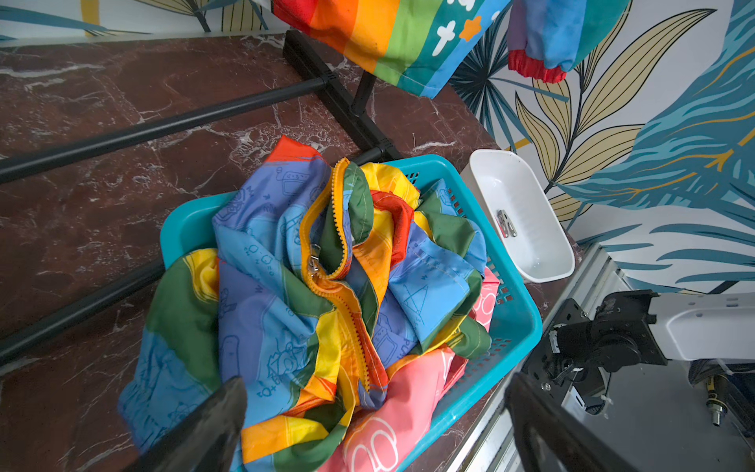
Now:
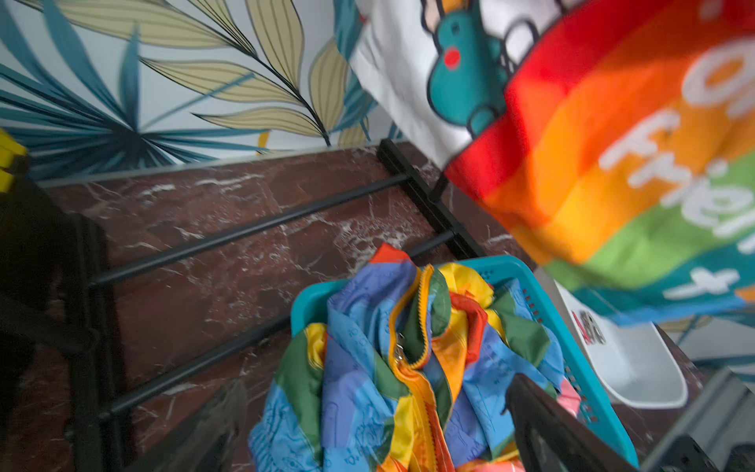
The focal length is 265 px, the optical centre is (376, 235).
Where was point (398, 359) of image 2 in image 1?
[313, 272]
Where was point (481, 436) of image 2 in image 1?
[411, 332]
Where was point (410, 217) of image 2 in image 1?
[327, 125]
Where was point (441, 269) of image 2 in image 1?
[361, 167]
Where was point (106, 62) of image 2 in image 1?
out of view
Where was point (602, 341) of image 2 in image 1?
[514, 234]
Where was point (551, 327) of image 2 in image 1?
[475, 221]
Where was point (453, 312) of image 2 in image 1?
[376, 212]
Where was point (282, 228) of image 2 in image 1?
[148, 142]
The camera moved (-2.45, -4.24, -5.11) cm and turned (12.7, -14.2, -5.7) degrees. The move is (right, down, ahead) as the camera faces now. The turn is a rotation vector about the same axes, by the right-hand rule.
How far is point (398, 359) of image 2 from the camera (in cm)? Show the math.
Match in image 1: (313, 272)
Lens distortion: small, but non-square pixels can throw off triangulation
Depth by eye ≈ 26.2 cm
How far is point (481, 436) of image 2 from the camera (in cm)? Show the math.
Match in image 1: (411, 332)
Lens distortion: small, but non-square pixels can throw off triangulation
Depth by eye ≈ 24.1 cm
